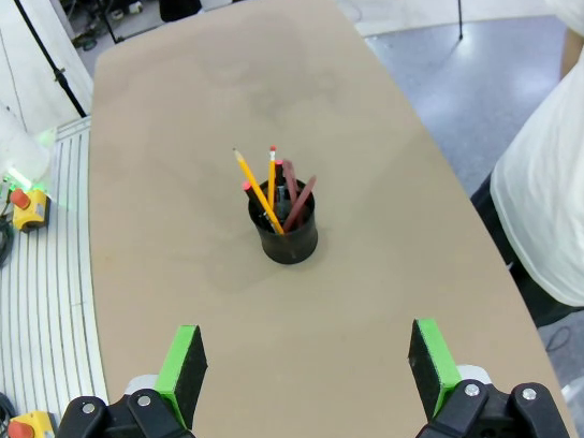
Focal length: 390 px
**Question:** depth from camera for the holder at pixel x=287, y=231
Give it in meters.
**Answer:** about 0.497 meters

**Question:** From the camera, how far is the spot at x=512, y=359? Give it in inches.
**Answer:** about 17.5 inches

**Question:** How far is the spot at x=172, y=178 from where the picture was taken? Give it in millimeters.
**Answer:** about 636 millimeters

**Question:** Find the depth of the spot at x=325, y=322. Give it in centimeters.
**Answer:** about 50.1 centimeters

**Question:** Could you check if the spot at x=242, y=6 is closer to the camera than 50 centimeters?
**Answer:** no

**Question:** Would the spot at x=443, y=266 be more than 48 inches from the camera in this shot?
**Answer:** no

